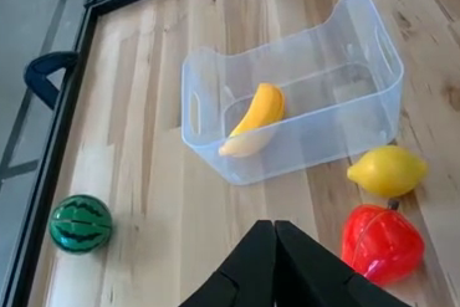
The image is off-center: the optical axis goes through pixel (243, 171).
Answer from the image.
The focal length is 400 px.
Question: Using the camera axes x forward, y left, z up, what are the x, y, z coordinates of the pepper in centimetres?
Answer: 29.3, -10.1, -5.0

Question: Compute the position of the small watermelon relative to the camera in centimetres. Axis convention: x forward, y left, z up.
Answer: 40.1, 16.1, -5.1

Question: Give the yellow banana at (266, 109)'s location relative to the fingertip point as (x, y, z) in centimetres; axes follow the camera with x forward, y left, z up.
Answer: 30.0, -1.4, 8.2

